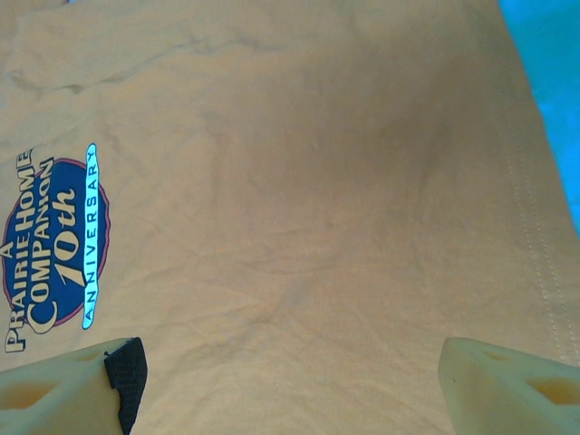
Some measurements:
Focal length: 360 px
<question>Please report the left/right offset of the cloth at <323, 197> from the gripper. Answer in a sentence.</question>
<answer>The off-center distance of the cloth at <323, 197> from the gripper centerline is 21 millimeters to the right.</answer>
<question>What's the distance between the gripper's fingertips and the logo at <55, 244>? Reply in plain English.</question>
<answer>Straight-line range from the fingertips to the logo at <55, 244>: 331 millimeters.</answer>
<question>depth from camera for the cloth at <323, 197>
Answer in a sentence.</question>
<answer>From where the picture was taken, the cloth at <323, 197> is about 230 millimeters away.</answer>
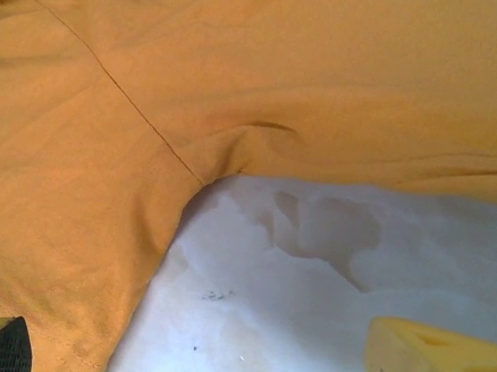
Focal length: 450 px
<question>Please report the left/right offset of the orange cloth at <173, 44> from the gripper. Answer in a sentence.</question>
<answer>The off-center distance of the orange cloth at <173, 44> from the gripper centerline is 10 millimeters to the left.</answer>
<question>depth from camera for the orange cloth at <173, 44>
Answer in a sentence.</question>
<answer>From where the picture was taken, the orange cloth at <173, 44> is about 202 millimeters away.</answer>
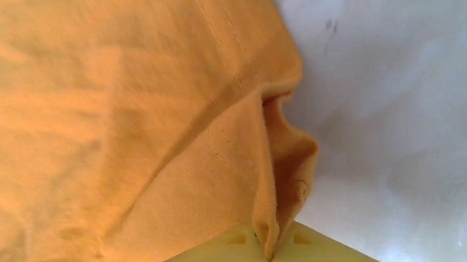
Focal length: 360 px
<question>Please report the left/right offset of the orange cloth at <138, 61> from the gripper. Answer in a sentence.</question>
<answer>The off-center distance of the orange cloth at <138, 61> from the gripper centerline is 47 millimeters to the left.</answer>
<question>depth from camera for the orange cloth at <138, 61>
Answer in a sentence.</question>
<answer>From where the picture was taken, the orange cloth at <138, 61> is about 127 millimeters away.</answer>
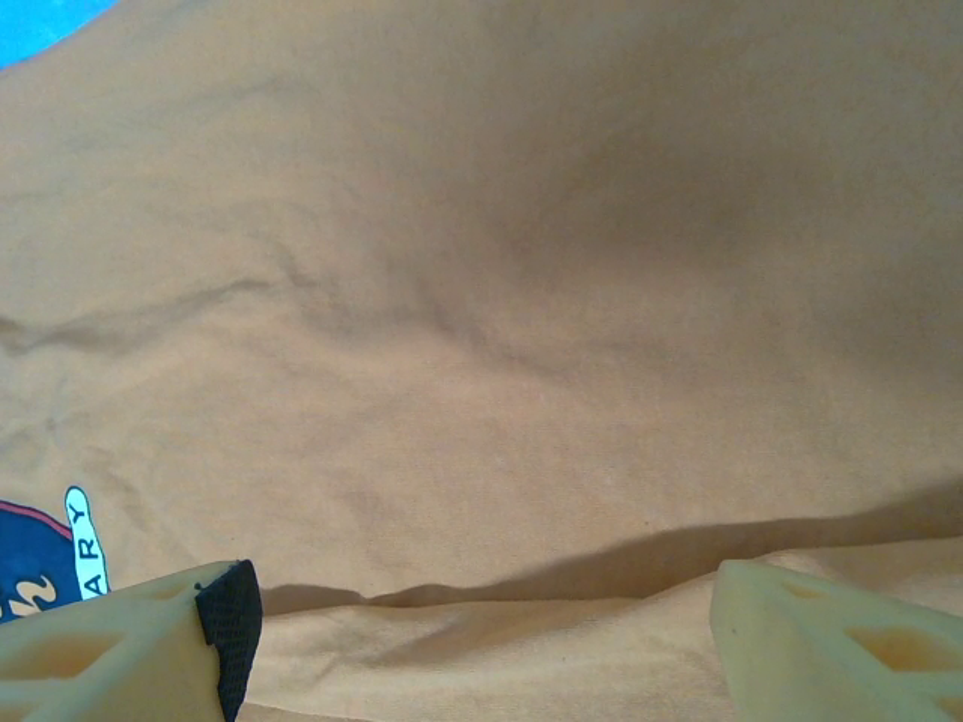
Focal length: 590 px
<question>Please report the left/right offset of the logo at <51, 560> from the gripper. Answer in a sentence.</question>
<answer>The off-center distance of the logo at <51, 560> from the gripper centerline is 181 millimeters to the left.</answer>
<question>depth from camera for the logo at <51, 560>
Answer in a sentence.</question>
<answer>From where the picture was taken, the logo at <51, 560> is about 246 millimeters away.</answer>
